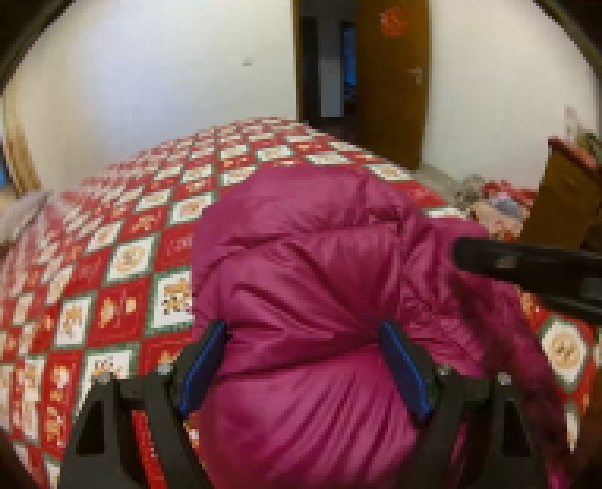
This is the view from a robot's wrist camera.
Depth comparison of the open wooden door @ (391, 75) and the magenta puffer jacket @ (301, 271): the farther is the open wooden door.
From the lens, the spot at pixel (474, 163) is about 133.4 cm away.
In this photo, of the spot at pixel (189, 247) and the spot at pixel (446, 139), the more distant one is the spot at pixel (446, 139).
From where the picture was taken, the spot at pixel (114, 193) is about 49.1 cm away.
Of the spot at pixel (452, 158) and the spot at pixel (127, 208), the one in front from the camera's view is the spot at pixel (127, 208).
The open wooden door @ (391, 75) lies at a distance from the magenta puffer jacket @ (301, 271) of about 241.1 cm.
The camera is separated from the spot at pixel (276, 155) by 52.0 cm.
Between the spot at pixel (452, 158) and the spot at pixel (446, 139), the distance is 16.9 cm.
